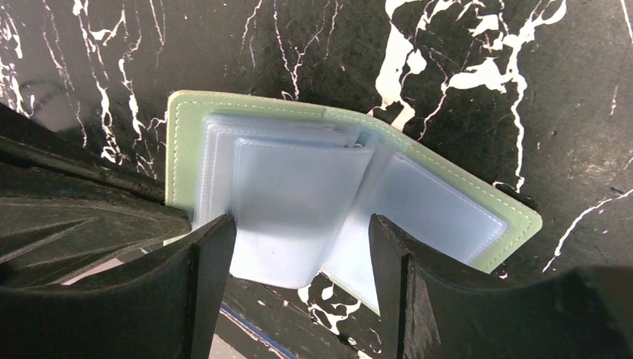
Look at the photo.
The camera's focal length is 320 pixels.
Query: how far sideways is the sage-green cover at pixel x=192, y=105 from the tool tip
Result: left by 4 cm
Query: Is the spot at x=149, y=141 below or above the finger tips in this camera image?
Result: above
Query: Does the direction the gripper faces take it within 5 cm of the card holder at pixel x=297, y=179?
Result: yes
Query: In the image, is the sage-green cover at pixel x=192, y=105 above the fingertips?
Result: yes
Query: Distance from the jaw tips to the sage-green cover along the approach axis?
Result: 1 cm
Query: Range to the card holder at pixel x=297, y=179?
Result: 13 cm
